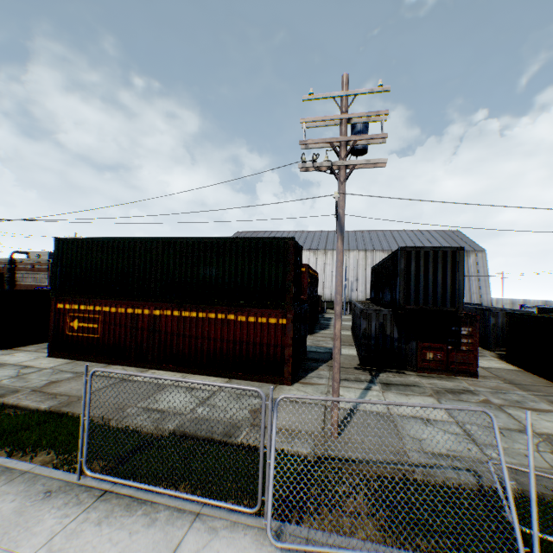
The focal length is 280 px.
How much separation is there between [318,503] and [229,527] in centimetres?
182

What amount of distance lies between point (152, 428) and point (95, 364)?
24.2ft

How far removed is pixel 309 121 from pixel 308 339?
16749mm

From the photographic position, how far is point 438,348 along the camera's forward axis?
13477mm

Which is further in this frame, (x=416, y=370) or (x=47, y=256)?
(x=47, y=256)

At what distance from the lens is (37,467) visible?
5.68 metres

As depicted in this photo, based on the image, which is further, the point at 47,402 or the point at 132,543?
the point at 47,402

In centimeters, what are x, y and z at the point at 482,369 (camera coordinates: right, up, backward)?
(1098, -495, -1473)

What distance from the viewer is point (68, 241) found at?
1383cm

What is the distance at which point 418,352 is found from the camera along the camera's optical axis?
44.6 feet

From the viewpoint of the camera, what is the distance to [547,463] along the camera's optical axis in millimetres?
6535

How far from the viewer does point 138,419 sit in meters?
7.86

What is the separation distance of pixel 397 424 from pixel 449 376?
22.8 feet

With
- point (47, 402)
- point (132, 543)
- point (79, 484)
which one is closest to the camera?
point (132, 543)

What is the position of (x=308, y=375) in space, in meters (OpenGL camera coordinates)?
(1.43, -4.47, -12.50)

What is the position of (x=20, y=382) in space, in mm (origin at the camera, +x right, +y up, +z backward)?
(-9548, -3945, -10305)

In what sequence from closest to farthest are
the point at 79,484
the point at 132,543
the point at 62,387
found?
1. the point at 132,543
2. the point at 79,484
3. the point at 62,387

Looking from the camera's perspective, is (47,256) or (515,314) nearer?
(515,314)

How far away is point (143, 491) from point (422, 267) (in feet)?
40.5

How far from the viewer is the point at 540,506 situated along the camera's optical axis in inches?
197

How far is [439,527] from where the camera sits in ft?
16.2

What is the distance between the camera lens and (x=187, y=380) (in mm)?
4965

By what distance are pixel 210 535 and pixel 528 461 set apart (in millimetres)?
4940
